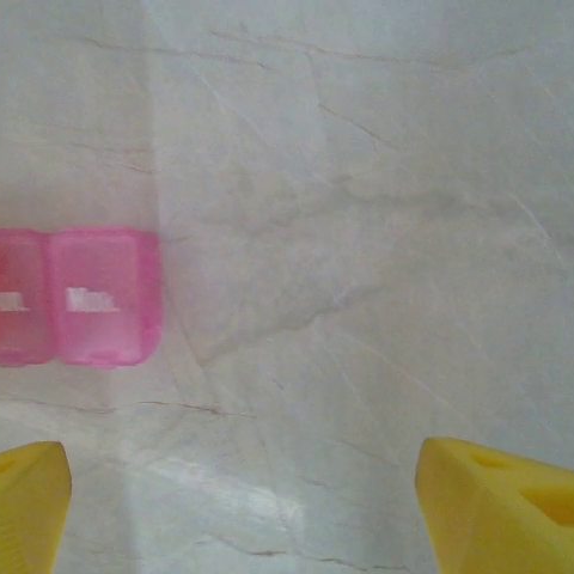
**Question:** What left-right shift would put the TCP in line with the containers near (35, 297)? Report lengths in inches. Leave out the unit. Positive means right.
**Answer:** -2.3

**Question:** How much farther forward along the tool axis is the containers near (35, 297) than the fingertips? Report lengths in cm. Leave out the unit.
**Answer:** 5.1

